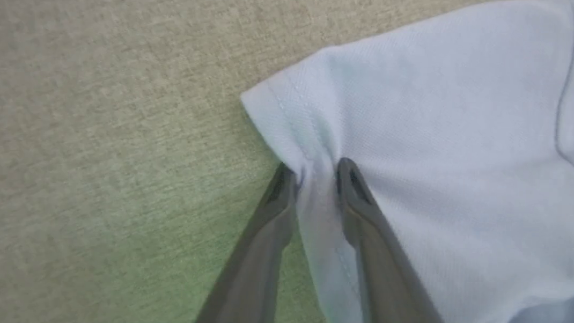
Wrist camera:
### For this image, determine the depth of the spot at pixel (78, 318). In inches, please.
Approx. 3.8 in.

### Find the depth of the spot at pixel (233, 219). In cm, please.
Approx. 9.3 cm.

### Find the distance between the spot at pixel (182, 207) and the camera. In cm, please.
Approx. 9.2 cm.

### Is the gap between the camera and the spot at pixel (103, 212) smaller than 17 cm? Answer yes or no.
Yes.

